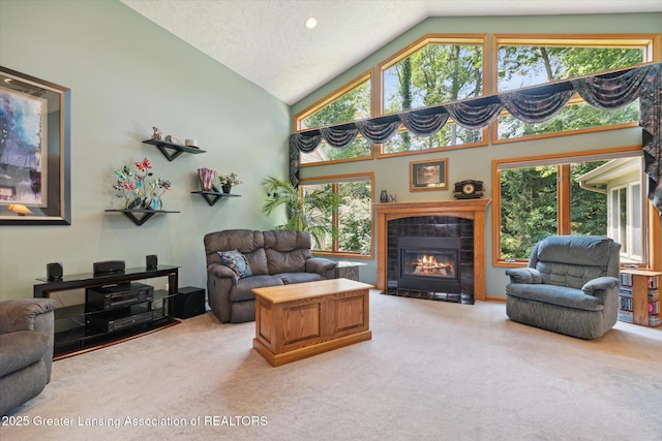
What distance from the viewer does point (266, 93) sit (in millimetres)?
5508

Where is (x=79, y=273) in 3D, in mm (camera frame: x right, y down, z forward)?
(-2640, 553, 3102)

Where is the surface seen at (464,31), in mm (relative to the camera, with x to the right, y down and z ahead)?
(2117, -2991, 4676)

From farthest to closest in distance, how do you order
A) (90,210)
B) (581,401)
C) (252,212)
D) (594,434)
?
1. (252,212)
2. (90,210)
3. (581,401)
4. (594,434)

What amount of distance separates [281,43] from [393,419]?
15.9 feet

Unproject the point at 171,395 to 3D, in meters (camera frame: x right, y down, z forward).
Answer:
(-1.08, 1.19, 2.01)

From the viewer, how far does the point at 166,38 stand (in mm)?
3896

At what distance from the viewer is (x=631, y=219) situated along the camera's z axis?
12.7 feet

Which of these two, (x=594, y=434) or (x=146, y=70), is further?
(x=146, y=70)

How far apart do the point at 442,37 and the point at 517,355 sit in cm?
475

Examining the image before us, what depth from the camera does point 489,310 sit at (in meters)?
4.01

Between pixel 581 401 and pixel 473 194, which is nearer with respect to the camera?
pixel 581 401

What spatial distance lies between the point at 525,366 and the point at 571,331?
3.56ft

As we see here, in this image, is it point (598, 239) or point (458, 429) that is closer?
point (458, 429)

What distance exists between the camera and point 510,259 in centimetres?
450

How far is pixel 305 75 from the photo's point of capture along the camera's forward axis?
5.38 meters

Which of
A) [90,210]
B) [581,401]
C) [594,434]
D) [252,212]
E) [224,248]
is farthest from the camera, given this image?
[252,212]

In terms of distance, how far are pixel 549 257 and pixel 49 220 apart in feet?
18.4

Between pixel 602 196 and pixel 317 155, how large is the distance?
4.65 metres

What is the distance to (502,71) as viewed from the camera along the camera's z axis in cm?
449

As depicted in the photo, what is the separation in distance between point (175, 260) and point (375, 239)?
10.7ft

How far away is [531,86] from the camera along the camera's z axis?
4.02 m

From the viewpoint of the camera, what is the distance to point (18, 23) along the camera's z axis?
271cm
